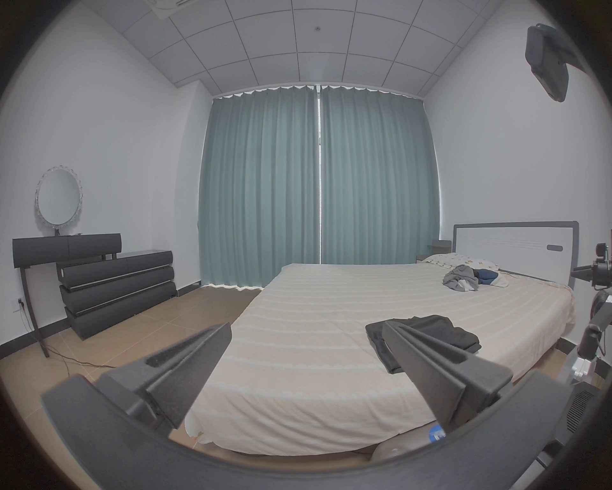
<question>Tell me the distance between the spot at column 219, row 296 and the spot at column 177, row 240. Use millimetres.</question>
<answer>826</answer>
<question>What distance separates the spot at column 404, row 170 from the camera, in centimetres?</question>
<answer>184.9</answer>
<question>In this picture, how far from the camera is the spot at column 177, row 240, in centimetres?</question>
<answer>163.5</answer>
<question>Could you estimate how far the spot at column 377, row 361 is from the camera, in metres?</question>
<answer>0.336</answer>
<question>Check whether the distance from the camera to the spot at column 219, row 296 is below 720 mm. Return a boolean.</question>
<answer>False</answer>
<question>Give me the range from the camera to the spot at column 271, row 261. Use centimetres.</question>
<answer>201.1</answer>
